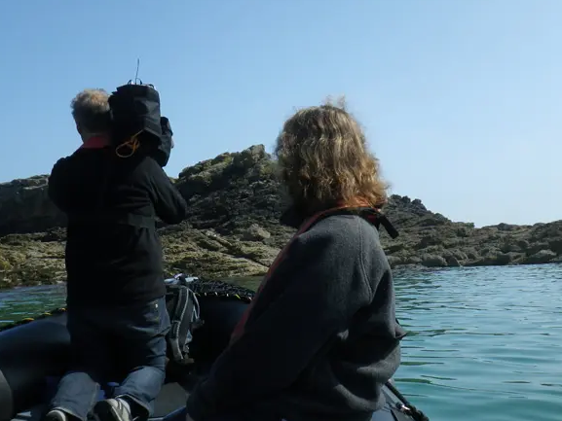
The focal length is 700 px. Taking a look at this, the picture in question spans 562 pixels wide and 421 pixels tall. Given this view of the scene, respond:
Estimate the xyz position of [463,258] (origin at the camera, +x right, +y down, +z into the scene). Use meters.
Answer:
(6.09, 1.59, 23.38)

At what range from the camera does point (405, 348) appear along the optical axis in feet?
24.4

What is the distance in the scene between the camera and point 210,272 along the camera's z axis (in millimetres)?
20478

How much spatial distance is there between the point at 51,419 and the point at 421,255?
70.9 ft

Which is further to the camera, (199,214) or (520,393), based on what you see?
(199,214)

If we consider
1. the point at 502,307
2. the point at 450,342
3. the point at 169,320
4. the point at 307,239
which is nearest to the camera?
the point at 307,239

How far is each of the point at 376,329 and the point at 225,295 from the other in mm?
2708

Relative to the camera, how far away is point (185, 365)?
4257mm

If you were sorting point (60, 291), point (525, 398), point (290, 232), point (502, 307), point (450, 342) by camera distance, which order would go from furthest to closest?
point (290, 232) → point (60, 291) → point (502, 307) → point (450, 342) → point (525, 398)

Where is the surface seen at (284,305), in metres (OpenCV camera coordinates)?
(0.01, 0.28, 2.02)

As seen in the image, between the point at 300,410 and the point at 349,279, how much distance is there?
0.43 metres

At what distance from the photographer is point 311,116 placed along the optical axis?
223 centimetres

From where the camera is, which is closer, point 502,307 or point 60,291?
point 502,307

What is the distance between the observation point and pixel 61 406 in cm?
301

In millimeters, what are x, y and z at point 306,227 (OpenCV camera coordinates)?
(78, 51, 2160)

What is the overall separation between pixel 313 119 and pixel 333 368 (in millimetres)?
777

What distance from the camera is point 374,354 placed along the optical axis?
2137 mm

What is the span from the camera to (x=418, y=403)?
513 cm

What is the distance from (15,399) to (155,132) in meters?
1.50

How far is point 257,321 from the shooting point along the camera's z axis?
2.05 meters

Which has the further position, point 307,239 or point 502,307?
point 502,307

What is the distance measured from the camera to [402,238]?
25.6m

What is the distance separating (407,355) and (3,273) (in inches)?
570
